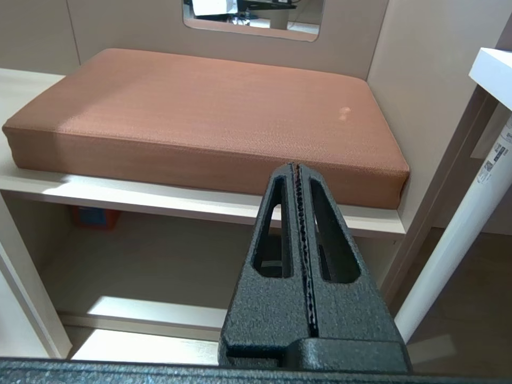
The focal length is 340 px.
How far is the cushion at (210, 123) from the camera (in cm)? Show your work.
Real size ≈ 64.9 cm
Edge pixels: (28, 103), (397, 145)
Size in pixels = √((397 − 28)² + (145 − 103)²) = 371 px
Distance = focal length × real size ÷ size in pixels = 340 × 64.9 ÷ 371 = 59.5 cm
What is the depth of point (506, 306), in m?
0.933
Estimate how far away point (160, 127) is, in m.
0.564
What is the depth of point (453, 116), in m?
0.449
